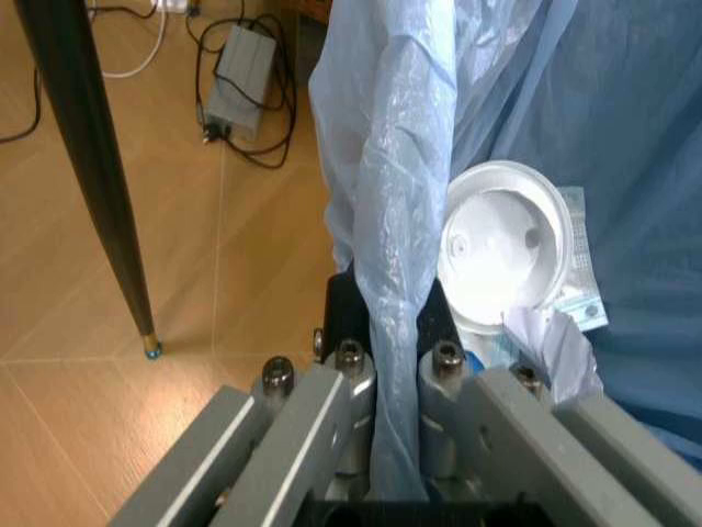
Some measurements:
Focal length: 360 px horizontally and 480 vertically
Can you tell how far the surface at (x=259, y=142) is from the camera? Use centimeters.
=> 100.1 cm
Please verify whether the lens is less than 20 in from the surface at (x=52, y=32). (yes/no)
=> yes
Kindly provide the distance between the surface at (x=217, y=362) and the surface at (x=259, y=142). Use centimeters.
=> 46.7 cm
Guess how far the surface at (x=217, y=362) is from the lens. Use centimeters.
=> 80.6 cm
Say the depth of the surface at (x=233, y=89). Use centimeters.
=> 97.7 cm
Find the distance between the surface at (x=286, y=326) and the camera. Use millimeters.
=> 867 mm
